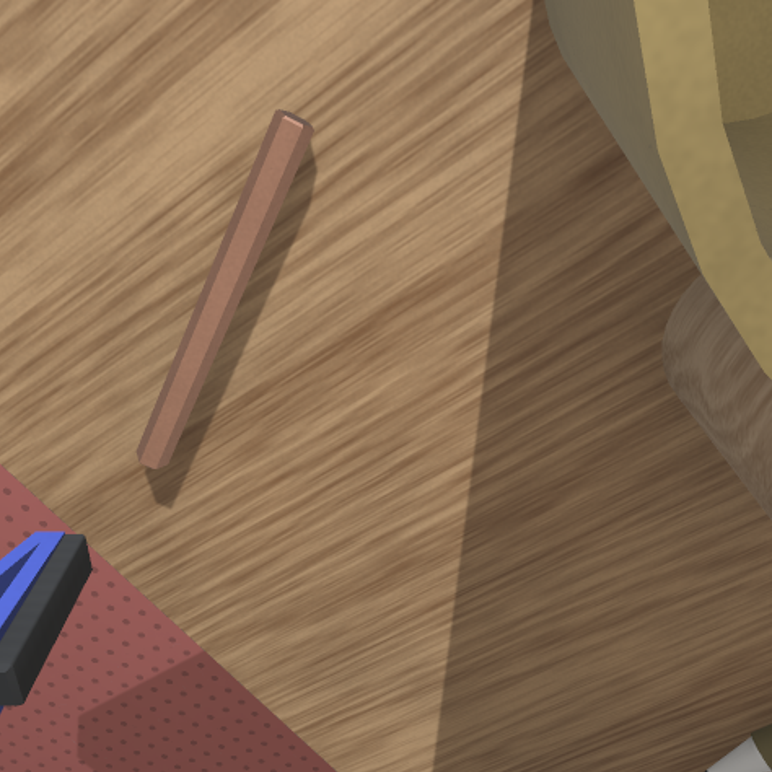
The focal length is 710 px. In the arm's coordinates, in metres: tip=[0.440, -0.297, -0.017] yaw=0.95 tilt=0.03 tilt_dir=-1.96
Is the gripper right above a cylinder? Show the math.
Cylinder: at (771, 434)
Where the gripper would land: (429, 344)
Gap right in the image ≈ 0.043 m
Gap up in the image ≈ 0.006 m (measured in the arm's xy plane; from this camera angle, the point appears below the landing spot)
Image right, in the arm's axes = (cos(yaw), sin(yaw)) = (cos(0.95), sin(0.95)) = (0.582, 0.813)
Image up, in the arm's axes = (-sin(yaw), cos(yaw)) = (-0.813, 0.582)
Move = gap right × image right + gap up × image up = 0.043 × (0.582, 0.813) + 0.006 × (-0.813, 0.582) = (0.020, 0.038) m
Target = tip + move = (0.440, -0.297) + (0.020, 0.038) = (0.460, -0.259) m
Length of the move = √(0.020² + 0.038²) = 0.043 m
Lined up (within 0.02 m)? 0.043 ≥ 0.02, so no
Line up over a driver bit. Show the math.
Driver bit: at (225, 284)
Where the gripper would land: (429, 344)
Gap right in the image ≈ -0.035 m
Gap up in the image ≈ 0.013 m
Image right, in the arm's axes = (cos(yaw), sin(yaw)) = (cos(0.95), sin(0.95)) = (0.582, 0.813)
Image up, in the arm's axes = (-sin(yaw), cos(yaw)) = (-0.813, 0.582)
Move = gap right × image right + gap up × image up = -0.035 × (0.582, 0.813) + 0.013 × (-0.813, 0.582) = (-0.031, -0.021) m
Target = tip + move = (0.440, -0.297) + (-0.031, -0.021) = (0.409, -0.318) m
Length of the move = √((-0.031)² + (-0.021)²) = 0.037 m
Lined up before moving (within 0.02 m)? 0.037 ≥ 0.02, so no
